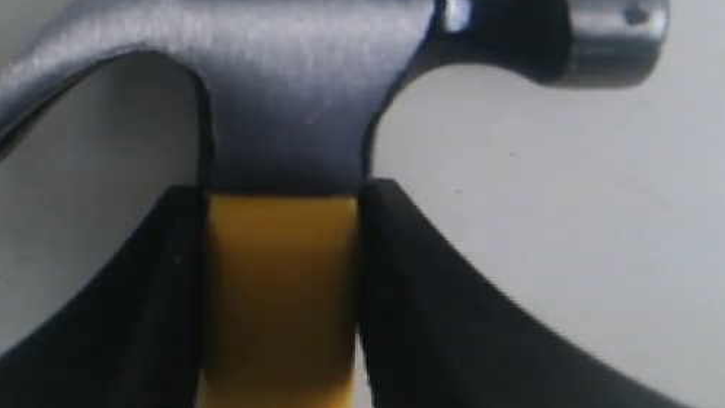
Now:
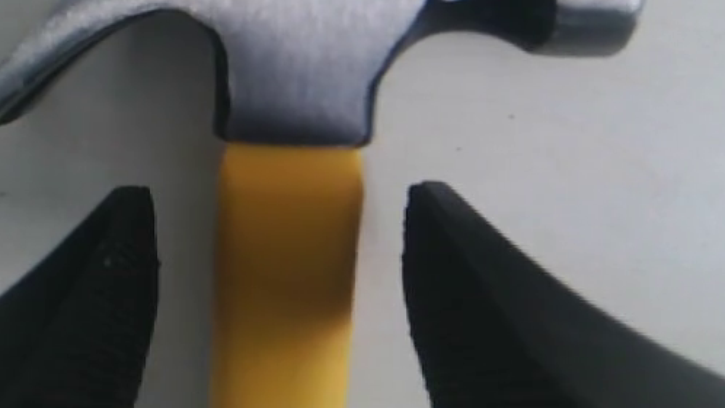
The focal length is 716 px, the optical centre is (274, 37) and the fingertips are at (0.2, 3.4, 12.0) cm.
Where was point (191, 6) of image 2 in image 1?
[169, 47]
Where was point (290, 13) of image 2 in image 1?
[277, 52]
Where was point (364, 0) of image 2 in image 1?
[358, 35]
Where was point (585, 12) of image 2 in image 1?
[604, 41]
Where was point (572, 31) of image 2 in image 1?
[590, 62]
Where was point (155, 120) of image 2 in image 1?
[135, 171]
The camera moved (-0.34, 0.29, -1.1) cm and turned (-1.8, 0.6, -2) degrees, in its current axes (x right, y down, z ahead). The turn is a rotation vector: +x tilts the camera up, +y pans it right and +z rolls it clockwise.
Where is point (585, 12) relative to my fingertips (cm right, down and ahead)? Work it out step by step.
Same point in image 1: (604, 41)
Lens distortion: small
Without the rotation = (604, 41) rotated by (1.8, -0.6, 2) degrees = (595, 30)
Shift in y = 30 - 12 = 18 px
Pixels from centre = 30 - 37 = -7 px
Depth = (focal length · move down - pixels from centre · move ahead) / shift = (716 · 0.29 - (-7) · (-1.1)) / 18 = (207.64 - 7.7) / 18 = 199.94 / 18 = 11.1 cm
Right of the camera = (x - centre x) · depth / focal length = (585 - 274) · 11.1 / 716 = 4.8 cm
Down from the camera = (y - centre y) · depth / focal length = (12 - 37) · 11.1 / 716 = -0.4 cm
From the fingertips = (right, down, depth) - fingertips = (4.8, -0.4, 11.1) - (0.2, 3.4, 12.0) = (4.6, -3.8, -0.9) cm
Would closing now pinch that exact spot? no
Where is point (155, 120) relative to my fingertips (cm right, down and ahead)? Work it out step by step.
Same point in image 1: (135, 171)
Lens distortion: small
Without the rotation = (135, 171) rotated by (1.8, -0.6, 2) degrees = (124, 143)
Shift in x = 124 - 155 = -31 px
Pixels from centre = 124 - 274 = -150 px
Depth = (focal length · move right - pixels from centre · move ahead) / shift = (716 · (-0.34) - (-150) · (-1.1)) / (-31) = (-243.44 - 165) / (-31) = -408.44 / (-31) = 13.2 cm
Right of the camera = (x - centre x) · depth / focal length = (155 - 274) · 13.2 / 716 = -2.2 cm
Down from the camera = (y - centre y) · depth / focal length = (120 - 37) · 13.2 / 716 = 1.5 cm
From the fingertips = (right, down, depth) - fingertips = (-2.2, 1.5, 13.2) - (0.2, 3.4, 12.0) = (-2.4, -1.9, 1.2) cm
Would closing now pinch that exact spot? no
